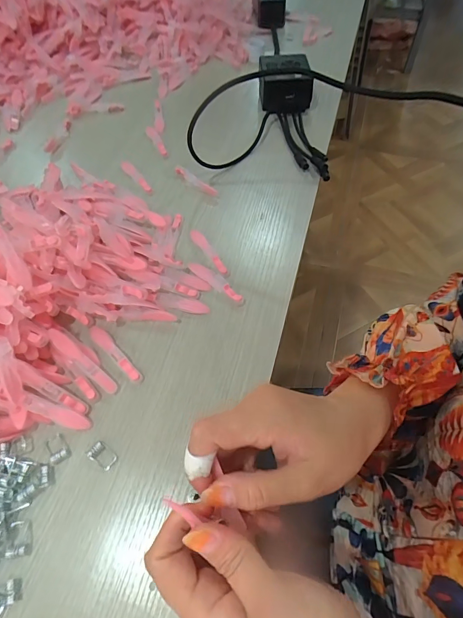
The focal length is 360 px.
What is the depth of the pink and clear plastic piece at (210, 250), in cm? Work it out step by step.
Opposite edges: (191, 230), (227, 271)
Physical size: about 6.2 cm
Size in pixels = sqrt((227 - 191)^2 + (271 - 230)^2) = 55 px
Distance = focal length * physical size / size in pixels = 360 * 6.2 / 55 = 40.6 cm
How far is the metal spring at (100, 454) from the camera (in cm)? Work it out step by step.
Opposite edges: (91, 446), (113, 466)
Physical size: about 2.4 cm
Size in pixels = sqrt((113 - 91)^2 + (466 - 446)^2) = 30 px
Distance = focal length * physical size / size in pixels = 360 * 2.4 / 30 = 28.8 cm
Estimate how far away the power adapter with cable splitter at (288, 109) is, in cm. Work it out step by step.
Opposite edges: (301, 53), (324, 180)
Physical size: about 18.5 cm
Size in pixels = sqrt((324 - 301)^2 + (180 - 53)^2) = 129 px
Distance = focal length * physical size / size in pixels = 360 * 18.5 / 129 = 51.6 cm
